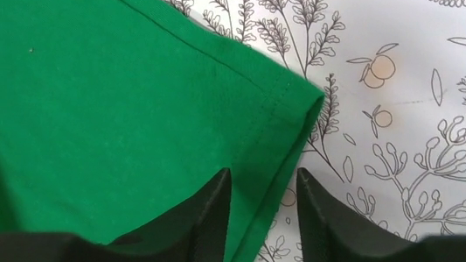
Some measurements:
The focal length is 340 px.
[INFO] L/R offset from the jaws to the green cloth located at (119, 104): 6.9 cm left
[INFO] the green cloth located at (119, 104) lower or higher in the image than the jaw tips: higher
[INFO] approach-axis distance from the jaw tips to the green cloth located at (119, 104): 3.4 cm
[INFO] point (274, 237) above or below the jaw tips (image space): below
